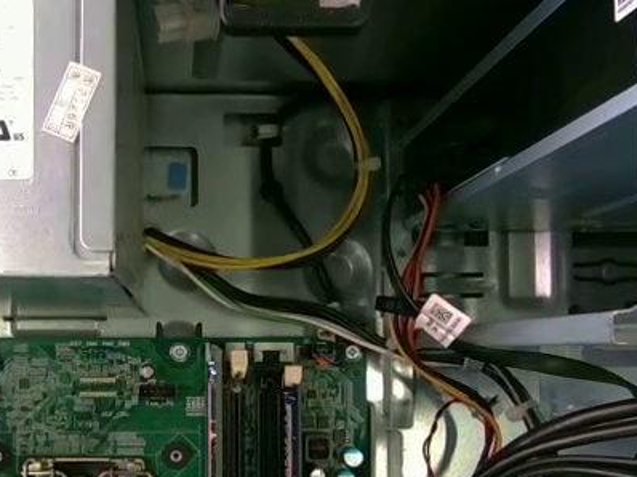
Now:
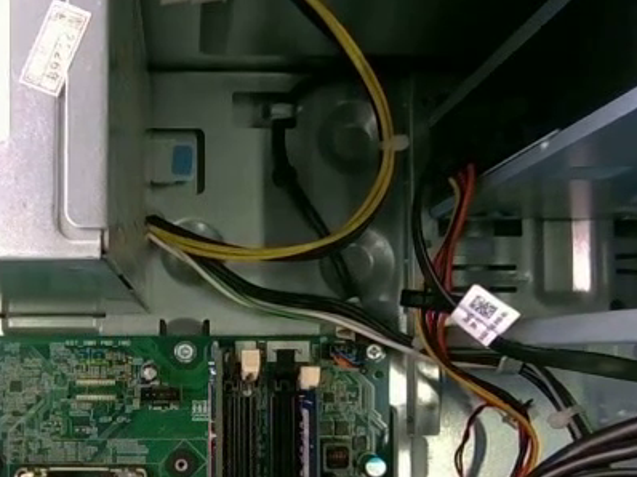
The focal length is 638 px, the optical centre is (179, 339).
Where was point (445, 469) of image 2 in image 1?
[418, 460]
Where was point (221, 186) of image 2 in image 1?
[213, 199]
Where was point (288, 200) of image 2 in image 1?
[275, 213]
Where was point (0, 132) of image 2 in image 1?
[26, 171]
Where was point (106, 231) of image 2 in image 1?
[114, 252]
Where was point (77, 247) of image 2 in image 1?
[90, 266]
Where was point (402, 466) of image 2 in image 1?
[379, 457]
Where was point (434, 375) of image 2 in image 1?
[408, 373]
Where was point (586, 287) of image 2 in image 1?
[547, 293]
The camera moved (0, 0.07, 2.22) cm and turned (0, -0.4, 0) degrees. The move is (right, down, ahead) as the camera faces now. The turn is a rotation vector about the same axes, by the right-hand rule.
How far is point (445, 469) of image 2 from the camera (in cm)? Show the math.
Same point in image 1: (418, 460)
Lens distortion: small
With the camera's turn undone = (418, 460) rotated by (0, 0.4, 0) degrees = (423, 460)
Parallax in x = 423 - 445 = -22 px
Pixels from centre = 423 - 179 = 244 px
Depth = (focal length × move right - pixels from centre × move ahead) / parallax = (638 × 0 - 244 × 2.22) / (-22) = (0 - 541.68) / (-22) = -541.68 / (-22) = 24.6 cm
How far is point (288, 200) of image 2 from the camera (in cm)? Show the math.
Same point in image 1: (275, 213)
Lens distortion: small
With the camera's turn undone = (275, 213) rotated by (0, 0.4, 0) degrees = (280, 213)
Parallax in y = 213 - 200 = 13 px
Pixels from centre = 213 - 339 = -126 px
Depth = (focal length × move down - pixels from centre × move ahead) / parallax = (638 × 0.07 - (-126) × 2.22) / 13 = (44.66 - (-279.72)) / 13 = 324.38 / 13 = 25.0 cm
